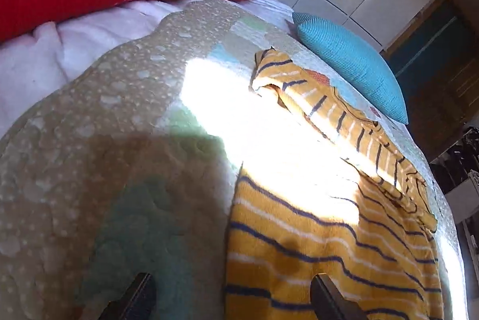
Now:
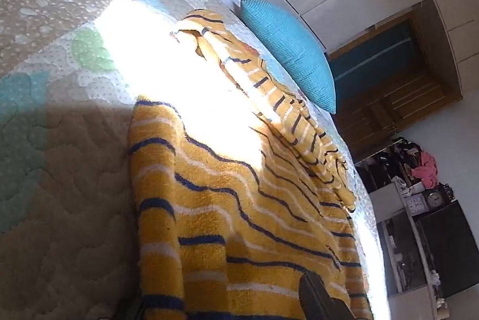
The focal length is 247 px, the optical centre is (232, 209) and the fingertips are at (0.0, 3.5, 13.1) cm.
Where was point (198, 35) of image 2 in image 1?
[279, 89]
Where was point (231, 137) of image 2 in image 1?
[329, 194]
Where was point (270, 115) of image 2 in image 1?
[356, 157]
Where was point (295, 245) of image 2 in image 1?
[386, 286]
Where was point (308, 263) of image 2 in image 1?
[396, 303]
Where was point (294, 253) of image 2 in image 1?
[385, 296]
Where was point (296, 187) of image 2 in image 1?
[385, 228]
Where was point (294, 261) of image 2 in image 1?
[385, 305]
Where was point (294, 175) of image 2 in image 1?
[383, 215]
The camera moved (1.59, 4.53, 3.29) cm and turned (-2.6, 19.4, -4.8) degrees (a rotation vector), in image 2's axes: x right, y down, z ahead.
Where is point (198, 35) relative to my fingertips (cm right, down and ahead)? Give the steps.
Match in image 1: (279, 89)
Lens distortion: too large to triangulate
Estimated depth ≈ 23.6 cm
Right of the camera ≈ -4.0 cm
Down from the camera ≈ -20.5 cm
From the fingertips = (right, down, depth) - fingertips = (-4.0, -20.5, 23.6) - (0.0, 3.5, 13.1) = (-4.0, -24.0, 10.5) cm
If I closed now, would that point be between the fingertips? no
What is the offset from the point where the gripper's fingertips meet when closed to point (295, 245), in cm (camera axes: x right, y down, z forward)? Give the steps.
Match in image 1: (386, 286)
Lens distortion: too large to triangulate
Estimated depth ≈ 21.1 cm
Right of the camera = (x - centre x) · depth / focal length = (295 - 232) · 21.1 / 247 = 5.4 cm
Down from the camera = (y - centre y) · depth / focal length = (245 - 209) · 21.1 / 247 = 3.1 cm
From the fingertips = (right, down, depth) - fingertips = (5.4, 3.1, 21.1) - (0.0, 3.5, 13.1) = (5.4, -0.4, 8.0) cm
If I closed now, would that point be between the fingertips? no
